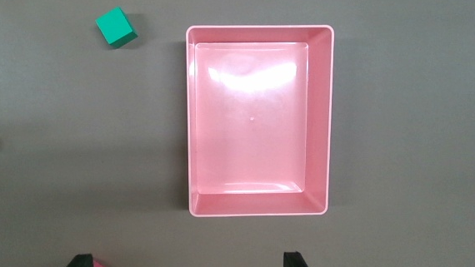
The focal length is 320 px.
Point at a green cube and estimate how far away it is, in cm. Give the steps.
Position in the image: (114, 26)
Endpoints: (103, 36), (128, 21)
Span in pixels = sqrt((128 - 103)^2 + (36 - 21)^2) = 29 px
Physical span: about 5.2 cm
Depth = focal length * physical span / span in pixels = 320 * 5.2 / 29 = 57.4 cm
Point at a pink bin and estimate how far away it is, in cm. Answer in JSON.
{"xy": [261, 80], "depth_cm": 62.5}
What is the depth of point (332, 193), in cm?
65.7
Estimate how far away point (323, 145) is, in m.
0.572
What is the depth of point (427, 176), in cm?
65.3
